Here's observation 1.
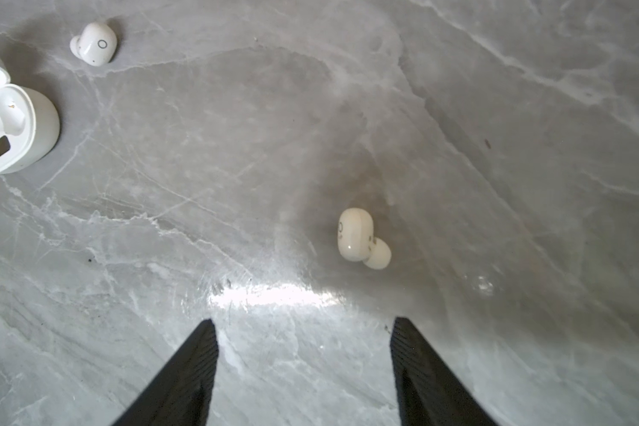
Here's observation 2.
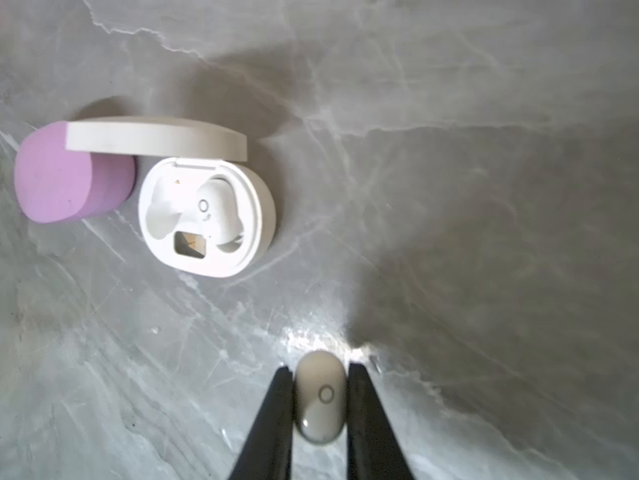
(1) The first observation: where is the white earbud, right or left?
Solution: Left
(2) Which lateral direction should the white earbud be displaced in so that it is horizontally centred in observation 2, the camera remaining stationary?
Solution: Right
